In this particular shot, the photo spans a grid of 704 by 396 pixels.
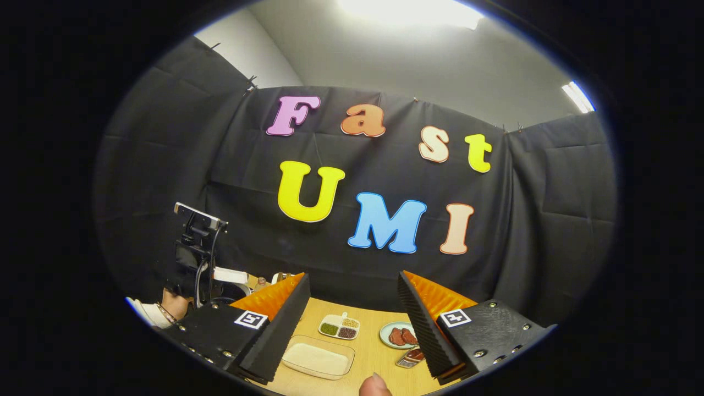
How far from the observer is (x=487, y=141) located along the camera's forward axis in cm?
82.8

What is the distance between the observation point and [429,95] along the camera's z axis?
2.090m

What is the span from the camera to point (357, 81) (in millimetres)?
2185

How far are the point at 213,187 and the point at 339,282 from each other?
0.900 meters

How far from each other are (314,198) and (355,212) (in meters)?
0.205

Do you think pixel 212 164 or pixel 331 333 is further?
pixel 212 164

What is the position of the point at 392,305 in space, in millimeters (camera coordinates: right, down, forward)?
(215, 642, 788)

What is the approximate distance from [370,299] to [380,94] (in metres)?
1.302

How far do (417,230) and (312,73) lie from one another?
2.940 meters

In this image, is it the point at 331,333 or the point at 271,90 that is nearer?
the point at 331,333

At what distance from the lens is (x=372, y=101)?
2.776ft

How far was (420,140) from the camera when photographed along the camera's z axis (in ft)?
2.737

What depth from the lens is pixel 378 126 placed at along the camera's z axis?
0.827 m

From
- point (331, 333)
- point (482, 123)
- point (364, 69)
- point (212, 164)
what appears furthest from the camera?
point (364, 69)

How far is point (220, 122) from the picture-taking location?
0.705 meters

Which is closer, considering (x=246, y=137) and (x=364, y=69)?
(x=246, y=137)

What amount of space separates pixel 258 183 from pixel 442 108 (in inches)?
46.46

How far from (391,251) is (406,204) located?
0.265 m

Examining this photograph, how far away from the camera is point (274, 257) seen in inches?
31.64

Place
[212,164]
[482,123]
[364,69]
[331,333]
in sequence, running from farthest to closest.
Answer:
[364,69] → [482,123] → [212,164] → [331,333]

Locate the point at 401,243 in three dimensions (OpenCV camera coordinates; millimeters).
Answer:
(234, 231, 812)

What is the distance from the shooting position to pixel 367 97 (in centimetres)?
84.8

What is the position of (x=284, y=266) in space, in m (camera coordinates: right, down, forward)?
(-0.353, 0.381, 0.807)
